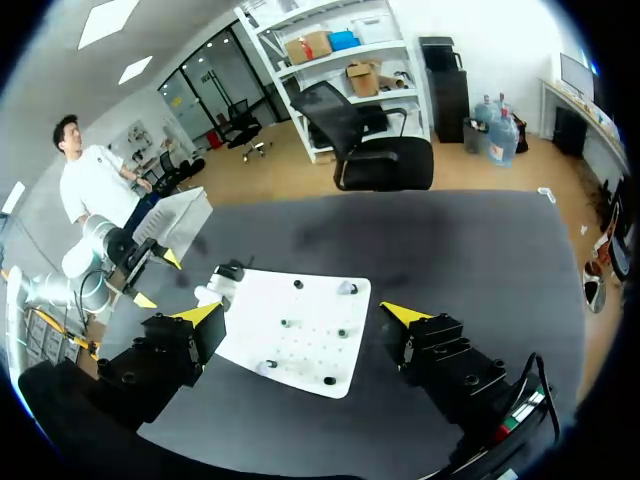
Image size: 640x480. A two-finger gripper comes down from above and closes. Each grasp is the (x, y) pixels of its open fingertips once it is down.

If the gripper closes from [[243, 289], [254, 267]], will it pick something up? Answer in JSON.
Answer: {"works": false, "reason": "misses"}

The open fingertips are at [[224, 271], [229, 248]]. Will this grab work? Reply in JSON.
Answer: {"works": false, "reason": "finger_hits_object"}

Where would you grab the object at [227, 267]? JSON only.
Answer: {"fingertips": [[227, 284], [237, 264]]}

